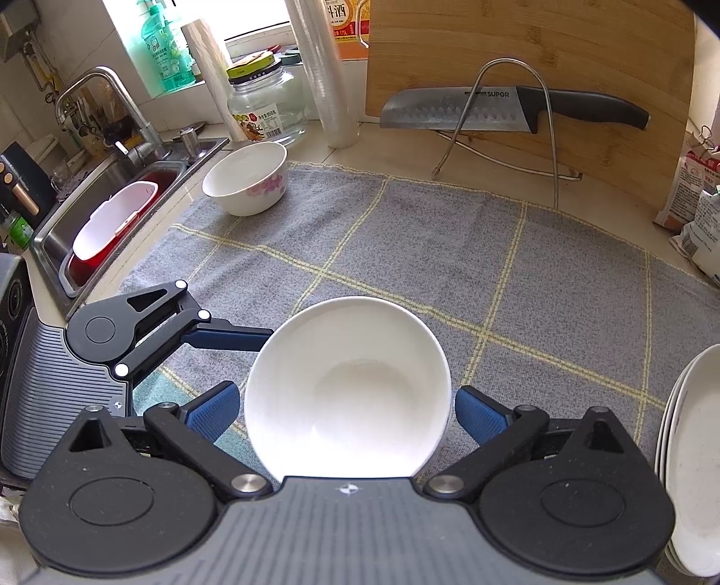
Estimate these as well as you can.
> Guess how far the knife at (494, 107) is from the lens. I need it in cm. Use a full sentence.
Relative to the camera, the knife at (494, 107) sits at a depth of 26.0cm.
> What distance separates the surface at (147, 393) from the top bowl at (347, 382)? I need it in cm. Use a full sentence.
The distance from the surface at (147, 393) to the top bowl at (347, 382) is 22.1cm.
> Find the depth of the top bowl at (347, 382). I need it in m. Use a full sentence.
From where the picture was taken, the top bowl at (347, 382) is about 0.170m away.
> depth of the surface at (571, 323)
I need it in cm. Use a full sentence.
The surface at (571, 323) is at a depth of 22.6cm.
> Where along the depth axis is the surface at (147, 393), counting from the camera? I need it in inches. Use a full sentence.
Seen from the camera, the surface at (147, 393) lies at a depth of 10.7in.
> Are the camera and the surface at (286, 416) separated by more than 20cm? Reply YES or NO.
NO
